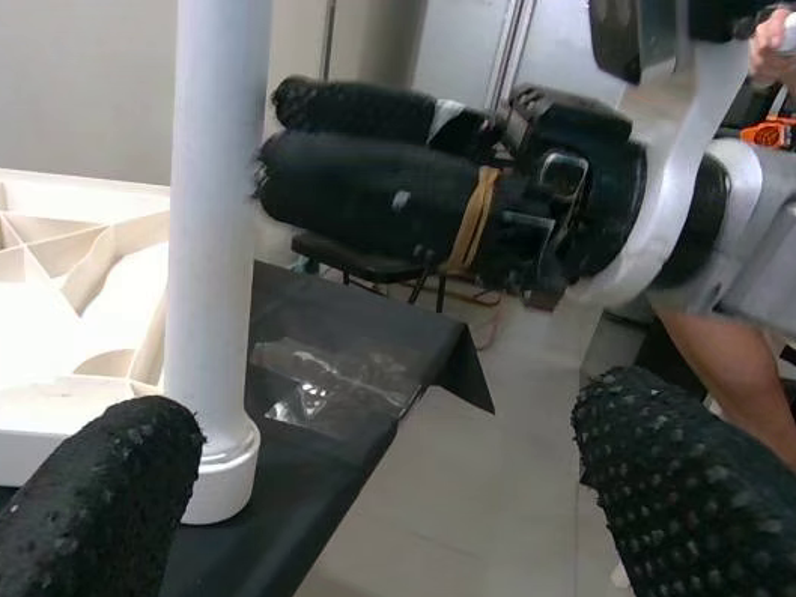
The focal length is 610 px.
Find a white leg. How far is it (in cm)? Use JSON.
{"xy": [223, 33], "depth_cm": 20.2}
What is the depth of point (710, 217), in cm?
16.8
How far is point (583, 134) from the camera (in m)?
0.16
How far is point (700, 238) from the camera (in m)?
0.17
